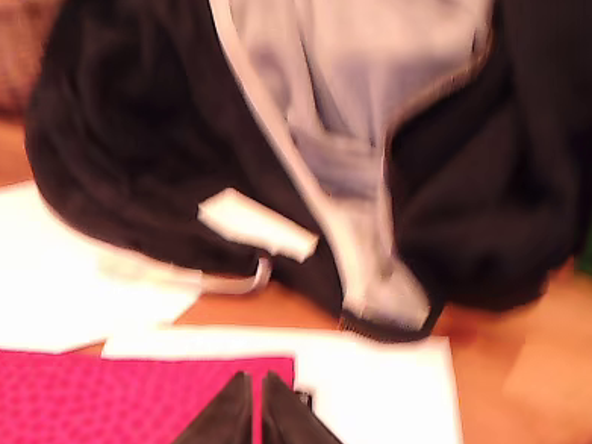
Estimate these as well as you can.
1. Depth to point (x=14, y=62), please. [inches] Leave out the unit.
25.3
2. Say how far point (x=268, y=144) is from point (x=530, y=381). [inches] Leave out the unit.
9.4
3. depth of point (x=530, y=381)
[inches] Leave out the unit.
15.3
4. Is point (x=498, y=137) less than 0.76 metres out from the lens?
Yes.
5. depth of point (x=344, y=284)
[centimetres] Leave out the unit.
44.3
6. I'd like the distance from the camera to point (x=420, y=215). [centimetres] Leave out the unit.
42.6
